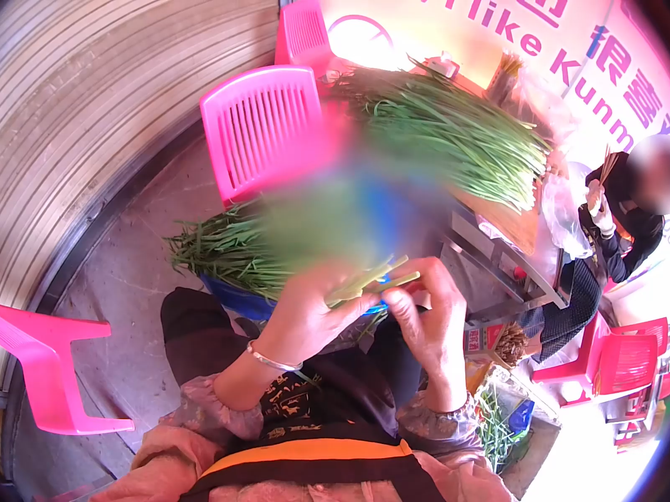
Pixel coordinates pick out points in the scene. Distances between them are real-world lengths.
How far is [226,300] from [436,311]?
43.8 centimetres

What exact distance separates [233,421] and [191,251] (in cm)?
39.4

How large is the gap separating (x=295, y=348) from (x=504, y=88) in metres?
1.095

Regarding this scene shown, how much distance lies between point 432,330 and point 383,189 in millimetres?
406

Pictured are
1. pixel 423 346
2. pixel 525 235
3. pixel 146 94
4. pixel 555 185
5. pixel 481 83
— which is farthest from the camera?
pixel 481 83

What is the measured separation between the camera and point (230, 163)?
54.9cm

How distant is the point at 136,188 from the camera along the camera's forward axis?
0.901m

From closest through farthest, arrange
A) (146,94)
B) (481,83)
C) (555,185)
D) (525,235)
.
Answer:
(525,235) < (555,185) < (146,94) < (481,83)

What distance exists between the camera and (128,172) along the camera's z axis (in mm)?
798

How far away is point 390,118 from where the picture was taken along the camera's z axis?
51.8 centimetres

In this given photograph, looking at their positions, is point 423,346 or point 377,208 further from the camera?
point 377,208

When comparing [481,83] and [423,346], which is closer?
[423,346]

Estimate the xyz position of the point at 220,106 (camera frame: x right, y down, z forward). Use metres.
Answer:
(-0.224, -0.293, 0.421)

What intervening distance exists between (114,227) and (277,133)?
35.05 inches

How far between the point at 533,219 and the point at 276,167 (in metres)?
0.677

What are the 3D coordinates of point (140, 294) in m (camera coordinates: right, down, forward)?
(-0.747, 0.172, 0.780)

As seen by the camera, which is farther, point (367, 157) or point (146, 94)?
point (146, 94)

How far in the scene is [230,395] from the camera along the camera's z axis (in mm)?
220

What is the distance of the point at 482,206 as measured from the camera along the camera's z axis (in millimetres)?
509

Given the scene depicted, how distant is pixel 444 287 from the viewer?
21.4cm

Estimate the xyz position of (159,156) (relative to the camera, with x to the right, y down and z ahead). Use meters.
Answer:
(-0.834, -0.455, 0.965)

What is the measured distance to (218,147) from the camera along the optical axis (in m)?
0.486

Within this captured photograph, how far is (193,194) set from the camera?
3.222 ft
